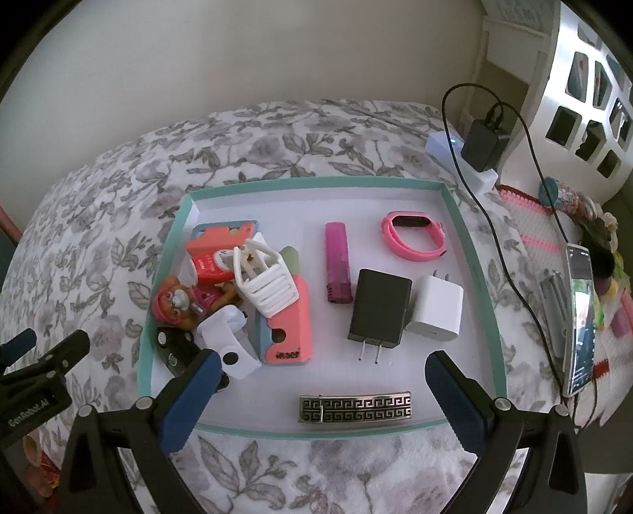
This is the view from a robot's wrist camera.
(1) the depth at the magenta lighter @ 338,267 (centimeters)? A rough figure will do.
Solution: 21 centimeters
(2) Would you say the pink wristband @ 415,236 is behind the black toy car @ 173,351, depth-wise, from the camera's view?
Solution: yes
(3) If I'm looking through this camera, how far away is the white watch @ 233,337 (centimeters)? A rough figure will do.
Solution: 14 centimeters
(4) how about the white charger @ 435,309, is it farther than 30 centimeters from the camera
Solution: no
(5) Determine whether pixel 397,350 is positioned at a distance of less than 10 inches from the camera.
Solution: yes
